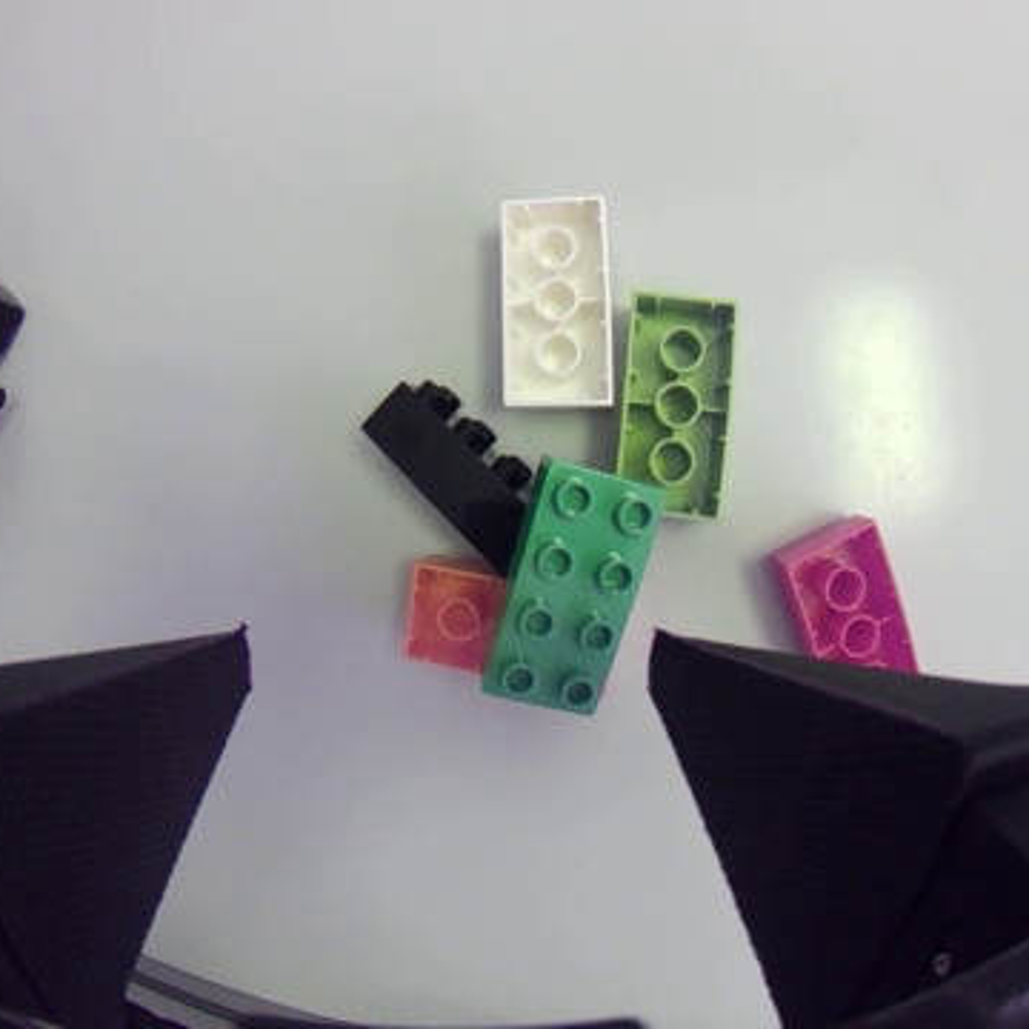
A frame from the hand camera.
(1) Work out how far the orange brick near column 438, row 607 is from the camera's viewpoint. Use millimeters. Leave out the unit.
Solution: 195
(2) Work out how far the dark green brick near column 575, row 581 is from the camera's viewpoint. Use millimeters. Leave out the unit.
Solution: 159
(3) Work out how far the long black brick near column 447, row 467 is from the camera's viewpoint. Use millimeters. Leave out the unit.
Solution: 181
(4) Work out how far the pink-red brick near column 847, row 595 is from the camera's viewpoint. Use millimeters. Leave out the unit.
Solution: 164
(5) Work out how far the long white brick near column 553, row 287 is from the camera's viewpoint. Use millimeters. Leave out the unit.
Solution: 183
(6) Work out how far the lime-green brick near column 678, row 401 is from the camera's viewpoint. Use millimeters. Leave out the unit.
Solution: 180
